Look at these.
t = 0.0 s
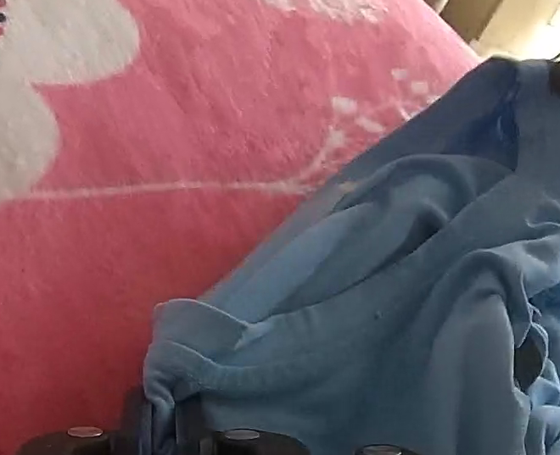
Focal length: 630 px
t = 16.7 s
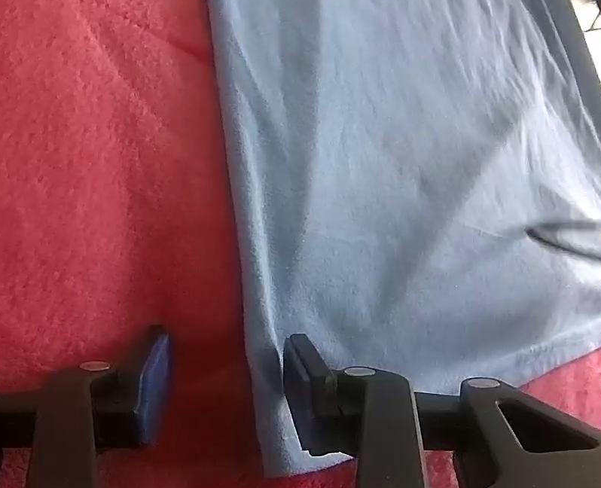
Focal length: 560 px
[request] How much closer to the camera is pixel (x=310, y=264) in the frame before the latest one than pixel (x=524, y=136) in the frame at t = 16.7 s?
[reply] 11.6cm
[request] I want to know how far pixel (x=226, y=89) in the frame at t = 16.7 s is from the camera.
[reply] Approx. 16.3cm
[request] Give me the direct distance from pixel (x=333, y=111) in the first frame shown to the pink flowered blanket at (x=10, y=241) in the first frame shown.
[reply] Approx. 19.5cm
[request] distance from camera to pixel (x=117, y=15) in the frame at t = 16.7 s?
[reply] Approx. 14.6cm
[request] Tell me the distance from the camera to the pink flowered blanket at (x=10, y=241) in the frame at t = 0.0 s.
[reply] Approx. 19.2cm
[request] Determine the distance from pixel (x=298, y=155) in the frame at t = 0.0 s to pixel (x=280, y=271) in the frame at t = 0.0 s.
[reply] Approx. 13.4cm
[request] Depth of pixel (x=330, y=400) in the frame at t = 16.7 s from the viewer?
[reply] Approx. 10.1cm
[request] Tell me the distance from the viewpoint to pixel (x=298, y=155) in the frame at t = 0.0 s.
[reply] Approx. 29.2cm
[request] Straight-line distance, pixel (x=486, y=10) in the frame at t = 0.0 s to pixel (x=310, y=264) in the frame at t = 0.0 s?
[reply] Approx. 189.1cm
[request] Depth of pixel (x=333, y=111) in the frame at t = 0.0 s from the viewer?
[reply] Approx. 33.4cm
